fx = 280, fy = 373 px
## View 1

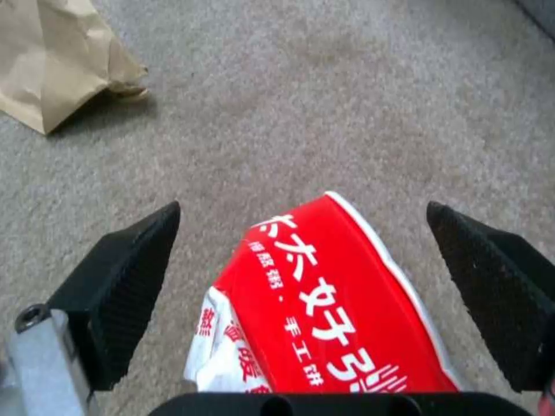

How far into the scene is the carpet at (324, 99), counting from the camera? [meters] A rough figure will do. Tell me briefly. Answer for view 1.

Close to 0.23 m.

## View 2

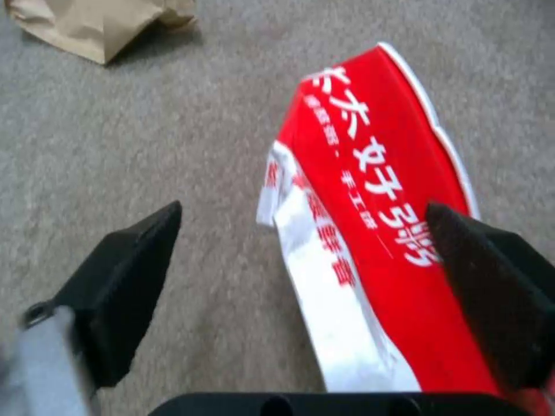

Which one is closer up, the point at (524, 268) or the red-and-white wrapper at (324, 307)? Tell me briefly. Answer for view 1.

Going with the point at (524, 268).

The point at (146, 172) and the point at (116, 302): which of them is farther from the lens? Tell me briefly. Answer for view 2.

the point at (146, 172)

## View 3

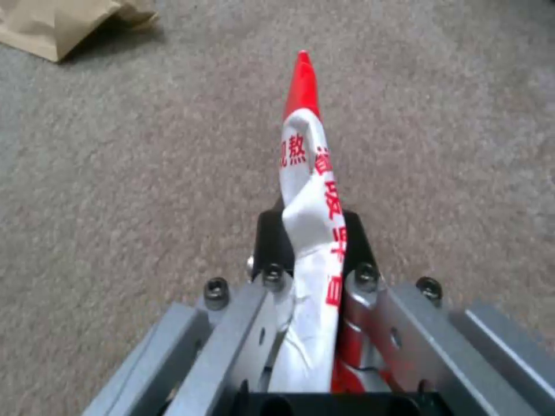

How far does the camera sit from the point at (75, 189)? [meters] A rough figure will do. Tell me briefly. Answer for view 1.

Close to 0.21 m.

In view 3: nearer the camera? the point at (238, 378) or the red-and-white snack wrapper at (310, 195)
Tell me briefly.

The point at (238, 378), it seems.

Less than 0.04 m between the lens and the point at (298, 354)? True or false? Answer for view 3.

false

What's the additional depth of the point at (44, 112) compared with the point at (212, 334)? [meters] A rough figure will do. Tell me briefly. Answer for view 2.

Estimated 0.09 m.

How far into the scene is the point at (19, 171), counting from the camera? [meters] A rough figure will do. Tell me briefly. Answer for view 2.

That's 0.22 m.

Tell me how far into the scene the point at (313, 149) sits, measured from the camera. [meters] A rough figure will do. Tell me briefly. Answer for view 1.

Maybe 0.21 m.

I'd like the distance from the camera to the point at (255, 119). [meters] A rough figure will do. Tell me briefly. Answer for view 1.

The camera is 0.22 m from the point at (255, 119).

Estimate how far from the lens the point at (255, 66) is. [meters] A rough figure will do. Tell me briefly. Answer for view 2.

Depth: 0.24 m.

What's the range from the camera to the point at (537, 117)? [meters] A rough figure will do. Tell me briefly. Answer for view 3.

That's 0.20 m.

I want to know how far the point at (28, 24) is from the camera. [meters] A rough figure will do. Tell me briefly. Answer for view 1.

Depth: 0.22 m.

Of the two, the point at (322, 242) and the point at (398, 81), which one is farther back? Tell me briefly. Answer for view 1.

That would be the point at (398, 81).

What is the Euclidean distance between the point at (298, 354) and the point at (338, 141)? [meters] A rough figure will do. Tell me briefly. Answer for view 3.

It comes to 0.13 m.

